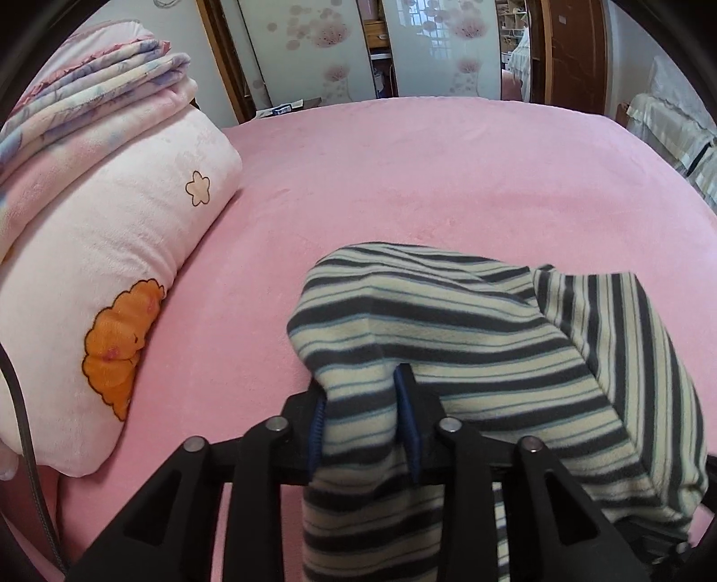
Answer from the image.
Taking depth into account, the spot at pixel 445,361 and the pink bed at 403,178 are 387mm apart.
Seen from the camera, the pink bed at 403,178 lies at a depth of 423mm.
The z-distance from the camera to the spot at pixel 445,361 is 117mm.
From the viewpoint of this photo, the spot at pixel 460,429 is 73mm away.
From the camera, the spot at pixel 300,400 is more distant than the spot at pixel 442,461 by 25mm.
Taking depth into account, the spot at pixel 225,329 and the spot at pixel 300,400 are 234mm apart.
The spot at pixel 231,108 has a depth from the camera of 1360mm.
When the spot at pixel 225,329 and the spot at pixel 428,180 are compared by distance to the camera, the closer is the spot at pixel 225,329.
